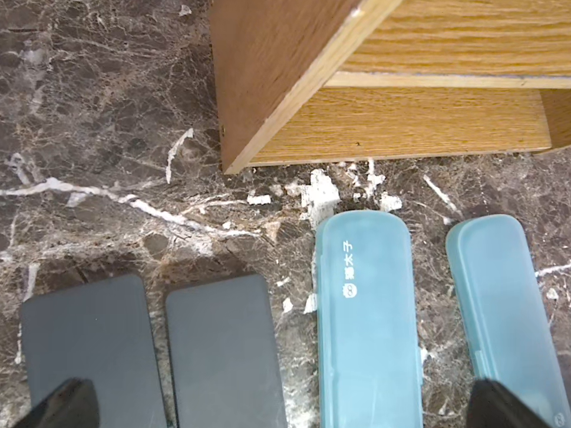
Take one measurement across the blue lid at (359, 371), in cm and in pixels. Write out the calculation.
True size ≈ 7.9 cm
Opposite edges: (318, 373), (421, 369)
Apparent size = √((421 - 318)² + (373 - 369)²) = 103 px
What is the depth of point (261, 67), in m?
0.189
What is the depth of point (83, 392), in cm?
8.9
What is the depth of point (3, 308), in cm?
24.3
